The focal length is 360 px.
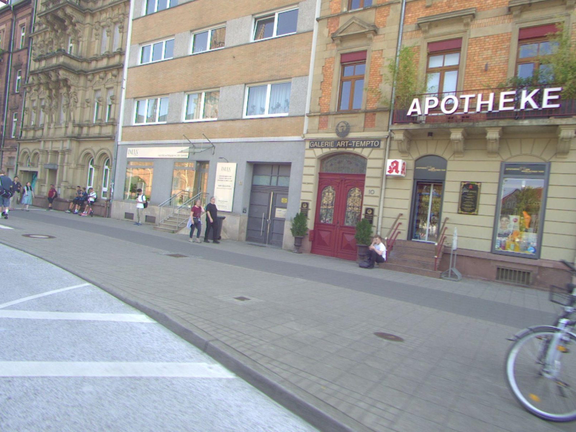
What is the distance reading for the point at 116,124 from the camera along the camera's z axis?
2258cm

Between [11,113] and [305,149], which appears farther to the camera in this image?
[11,113]

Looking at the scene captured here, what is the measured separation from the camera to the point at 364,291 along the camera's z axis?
741 centimetres

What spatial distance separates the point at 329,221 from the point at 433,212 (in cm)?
438

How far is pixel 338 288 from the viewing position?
7.48 meters

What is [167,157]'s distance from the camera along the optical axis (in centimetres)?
1966

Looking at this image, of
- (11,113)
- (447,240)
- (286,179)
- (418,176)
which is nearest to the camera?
(447,240)

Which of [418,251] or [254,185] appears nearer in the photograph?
[418,251]

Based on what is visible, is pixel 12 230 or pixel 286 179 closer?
pixel 12 230

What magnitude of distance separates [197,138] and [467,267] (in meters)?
13.8

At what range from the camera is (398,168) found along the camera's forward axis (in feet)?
38.6

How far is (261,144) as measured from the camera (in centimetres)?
1608

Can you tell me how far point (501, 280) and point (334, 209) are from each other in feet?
20.4

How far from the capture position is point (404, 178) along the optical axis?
1223 cm

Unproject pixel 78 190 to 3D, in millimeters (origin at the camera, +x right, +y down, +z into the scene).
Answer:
(-13579, -1596, 24183)

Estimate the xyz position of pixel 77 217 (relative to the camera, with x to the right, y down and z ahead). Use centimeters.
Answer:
(-1157, 13, 2046)

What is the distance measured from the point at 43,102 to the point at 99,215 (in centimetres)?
1262

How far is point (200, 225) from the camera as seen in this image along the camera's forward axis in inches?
559

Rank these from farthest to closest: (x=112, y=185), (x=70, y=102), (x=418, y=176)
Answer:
1. (x=70, y=102)
2. (x=112, y=185)
3. (x=418, y=176)

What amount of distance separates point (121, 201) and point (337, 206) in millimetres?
14284

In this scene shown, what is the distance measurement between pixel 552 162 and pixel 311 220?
819 cm

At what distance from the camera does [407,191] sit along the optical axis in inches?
479

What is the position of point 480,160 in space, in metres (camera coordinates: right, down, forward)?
(6.11, -1.68, 10.93)
